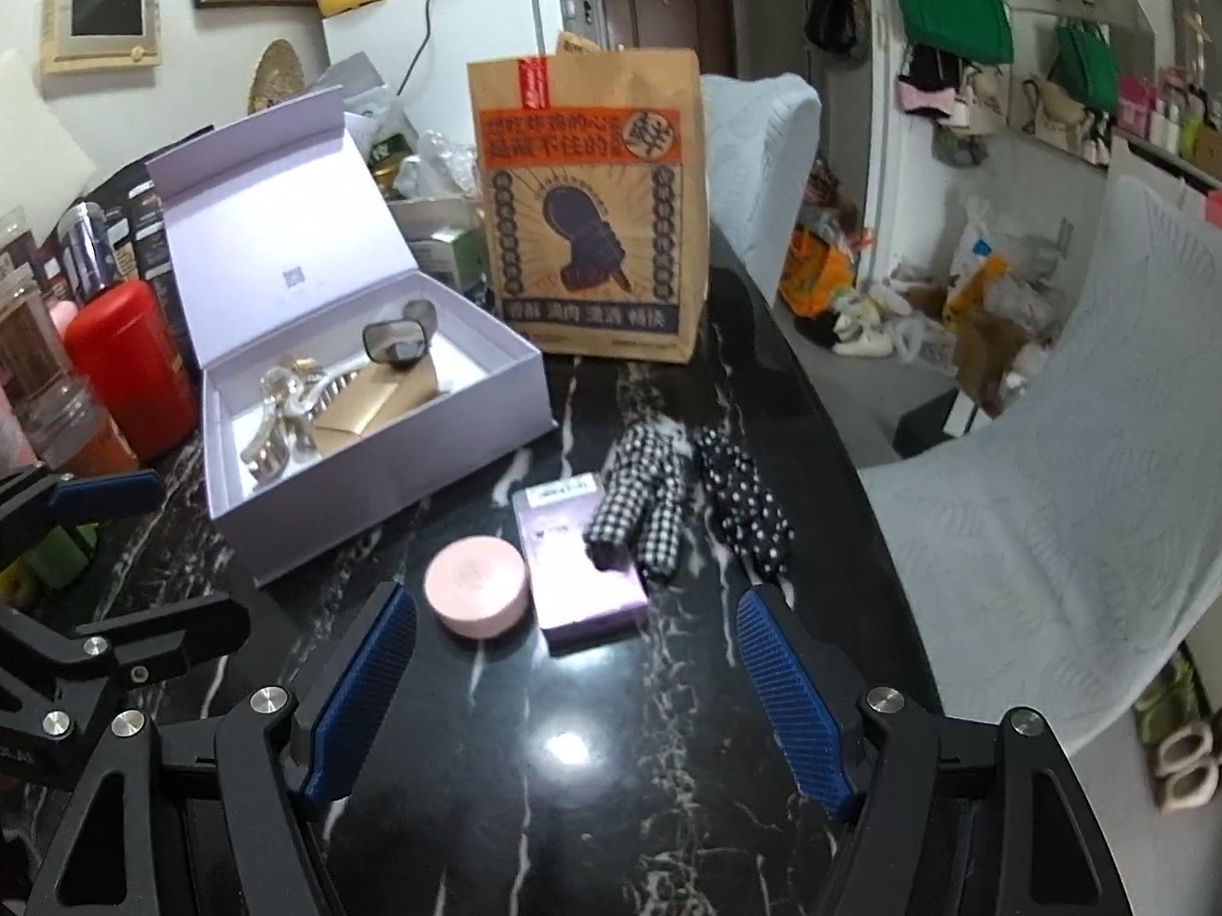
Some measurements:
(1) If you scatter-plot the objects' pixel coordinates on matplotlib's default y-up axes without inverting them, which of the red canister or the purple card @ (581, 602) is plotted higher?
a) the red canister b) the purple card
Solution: b
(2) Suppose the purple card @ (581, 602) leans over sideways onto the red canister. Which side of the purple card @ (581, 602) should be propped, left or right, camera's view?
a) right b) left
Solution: b
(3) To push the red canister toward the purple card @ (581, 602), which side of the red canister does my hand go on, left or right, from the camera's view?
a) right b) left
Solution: b
